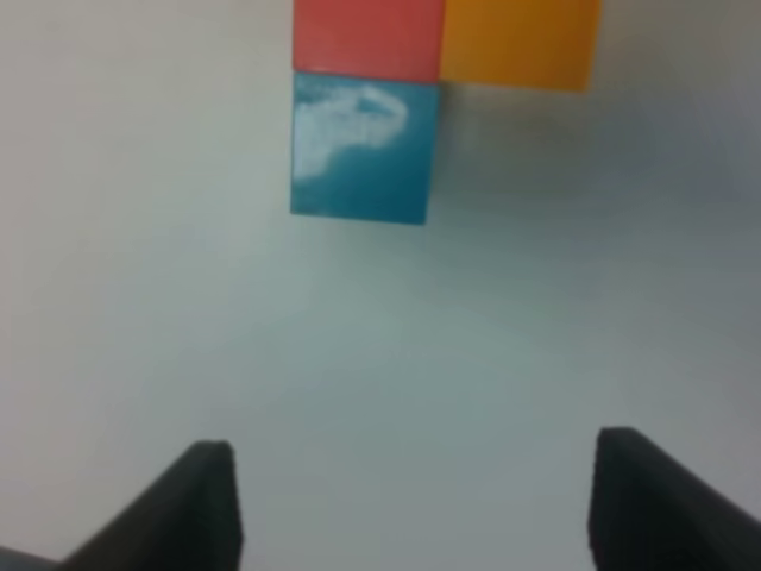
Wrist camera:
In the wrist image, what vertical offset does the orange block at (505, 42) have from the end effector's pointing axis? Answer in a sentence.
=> Moving 0.059 m up aligns it.
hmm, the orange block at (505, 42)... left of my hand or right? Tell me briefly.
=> Should be right.
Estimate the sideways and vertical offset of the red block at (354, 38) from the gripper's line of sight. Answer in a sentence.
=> Move 0.007 m left and 0.060 m up.
